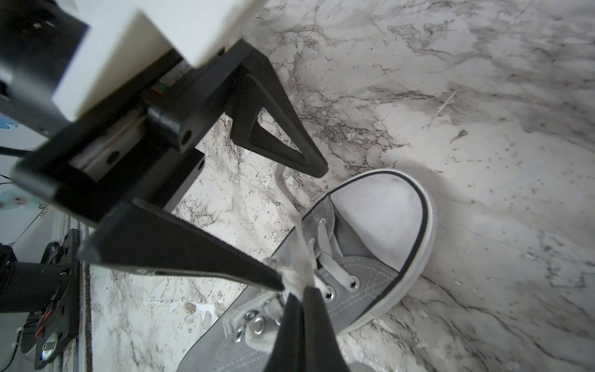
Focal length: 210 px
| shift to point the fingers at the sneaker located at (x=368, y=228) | Right by 4.5 cm / up by 0.3 cm. |
